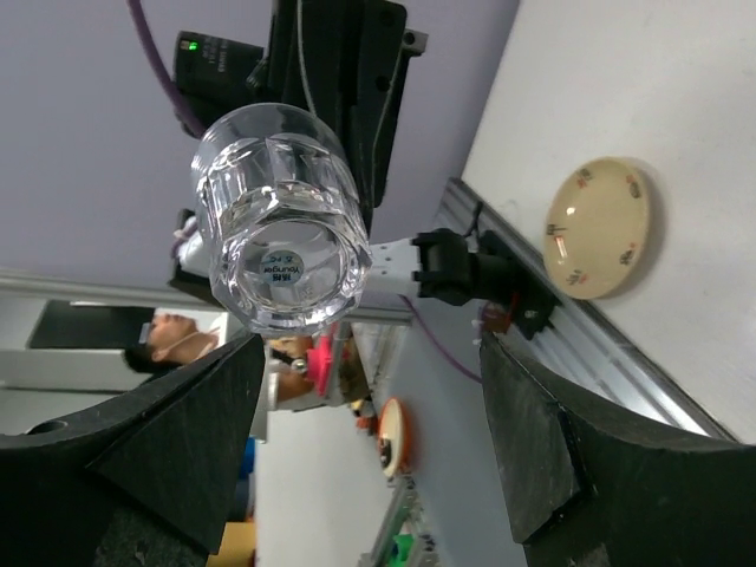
Input: The tan plate @ x=599, y=215 is how far from the camera?
Output: 0.502 meters
Input: If the gripper were to line up with the tan plate @ x=599, y=215, would it shift left or right?
Output: Right
